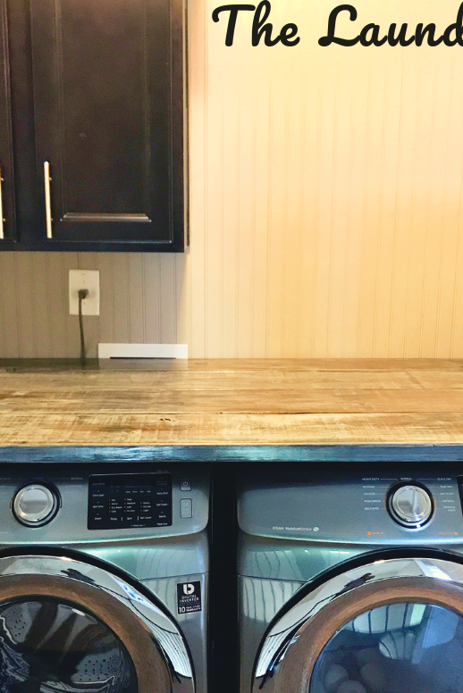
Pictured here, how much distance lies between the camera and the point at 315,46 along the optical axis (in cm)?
219

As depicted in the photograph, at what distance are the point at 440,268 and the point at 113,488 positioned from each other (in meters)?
1.30

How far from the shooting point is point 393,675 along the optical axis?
1.60 metres

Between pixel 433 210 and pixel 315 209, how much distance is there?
0.36m

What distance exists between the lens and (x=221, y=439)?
150 centimetres

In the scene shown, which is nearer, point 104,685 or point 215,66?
point 104,685

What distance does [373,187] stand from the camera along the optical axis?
2.26 metres

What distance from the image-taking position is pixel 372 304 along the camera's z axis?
2.31 m

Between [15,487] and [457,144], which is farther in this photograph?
[457,144]

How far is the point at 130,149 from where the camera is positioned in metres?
1.91

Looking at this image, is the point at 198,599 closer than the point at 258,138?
Yes

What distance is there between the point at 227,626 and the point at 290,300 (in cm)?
102

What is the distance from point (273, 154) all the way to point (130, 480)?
1.15 metres

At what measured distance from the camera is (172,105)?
1894 mm

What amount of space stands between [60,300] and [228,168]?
655 mm

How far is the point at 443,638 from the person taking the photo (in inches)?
62.2

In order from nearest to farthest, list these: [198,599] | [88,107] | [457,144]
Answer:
1. [198,599]
2. [88,107]
3. [457,144]

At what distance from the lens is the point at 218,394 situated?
6.12 ft

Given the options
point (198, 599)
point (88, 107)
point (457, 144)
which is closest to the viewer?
point (198, 599)

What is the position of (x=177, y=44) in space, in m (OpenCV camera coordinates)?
(-0.14, -0.76, 1.88)

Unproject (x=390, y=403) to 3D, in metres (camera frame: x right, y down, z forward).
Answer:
(0.39, 0.14, 1.79)

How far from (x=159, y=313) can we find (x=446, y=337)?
91cm

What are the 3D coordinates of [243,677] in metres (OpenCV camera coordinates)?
(0.03, 0.71, 1.53)
